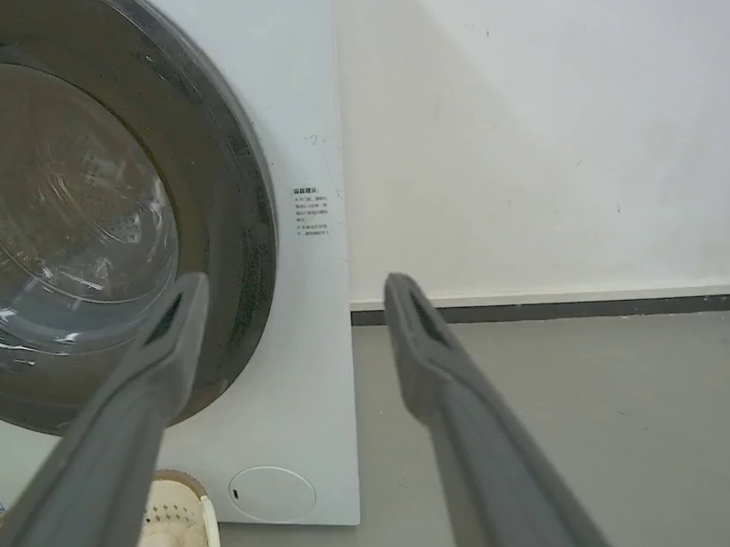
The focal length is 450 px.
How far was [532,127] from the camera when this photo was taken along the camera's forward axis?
2.914ft

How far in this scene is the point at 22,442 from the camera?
51.5 centimetres

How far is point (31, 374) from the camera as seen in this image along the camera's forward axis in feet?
1.467

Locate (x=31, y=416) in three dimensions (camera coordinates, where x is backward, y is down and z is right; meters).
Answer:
(-0.454, 0.166, -0.379)

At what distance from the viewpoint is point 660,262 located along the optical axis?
1.023 metres

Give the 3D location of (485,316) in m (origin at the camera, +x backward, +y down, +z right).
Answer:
(-1.056, 0.095, 0.261)

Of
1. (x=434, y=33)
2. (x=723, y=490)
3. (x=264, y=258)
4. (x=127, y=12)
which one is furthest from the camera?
(x=434, y=33)

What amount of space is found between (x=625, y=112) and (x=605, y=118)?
36 millimetres

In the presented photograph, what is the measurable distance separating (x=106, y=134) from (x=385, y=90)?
1.894ft

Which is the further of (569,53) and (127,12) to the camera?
(569,53)

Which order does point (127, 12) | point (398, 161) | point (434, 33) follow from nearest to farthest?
point (127, 12) → point (434, 33) → point (398, 161)

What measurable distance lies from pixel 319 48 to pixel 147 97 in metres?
0.139

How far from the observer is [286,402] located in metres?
0.497

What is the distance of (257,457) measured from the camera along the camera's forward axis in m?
0.534

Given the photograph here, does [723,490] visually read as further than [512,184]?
No

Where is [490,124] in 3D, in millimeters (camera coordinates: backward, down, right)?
(-881, -282, 232)

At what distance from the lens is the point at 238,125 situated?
12.72 inches

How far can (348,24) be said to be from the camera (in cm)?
77.9

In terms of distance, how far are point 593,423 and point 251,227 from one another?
2.295 feet

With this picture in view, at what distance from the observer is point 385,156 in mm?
898

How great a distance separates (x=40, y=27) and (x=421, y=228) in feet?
2.531

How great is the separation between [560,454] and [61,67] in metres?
0.814

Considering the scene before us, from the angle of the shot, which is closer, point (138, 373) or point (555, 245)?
point (138, 373)
